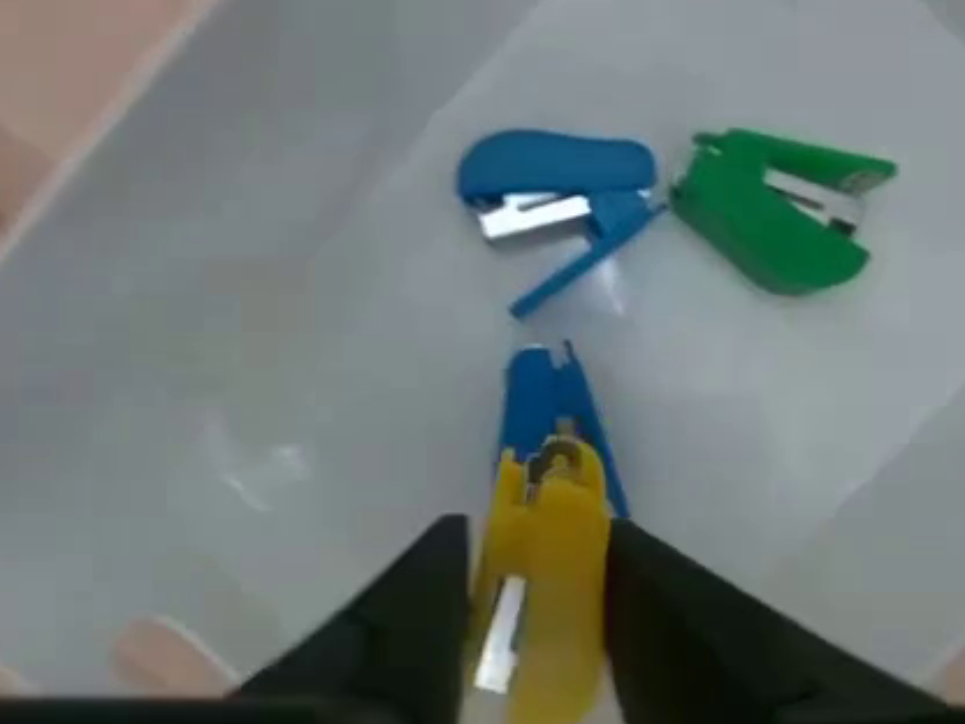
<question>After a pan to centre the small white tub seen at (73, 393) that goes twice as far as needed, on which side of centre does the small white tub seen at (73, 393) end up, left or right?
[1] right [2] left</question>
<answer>[1]</answer>
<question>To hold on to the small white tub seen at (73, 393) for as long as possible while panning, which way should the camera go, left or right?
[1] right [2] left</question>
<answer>[2]</answer>
